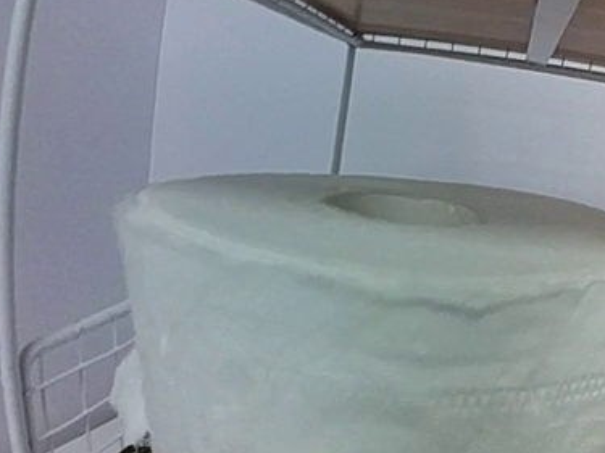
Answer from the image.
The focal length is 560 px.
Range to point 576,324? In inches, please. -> The camera is 2.6 inches from point 576,324.
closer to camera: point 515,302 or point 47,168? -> Point 515,302, I think.
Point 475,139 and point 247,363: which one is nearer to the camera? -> Point 247,363 is closest.
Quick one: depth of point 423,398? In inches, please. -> Roughly 2.6 inches.
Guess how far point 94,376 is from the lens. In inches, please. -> About 23.3 inches from the camera.
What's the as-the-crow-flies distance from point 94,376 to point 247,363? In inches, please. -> I get 23.1 inches.
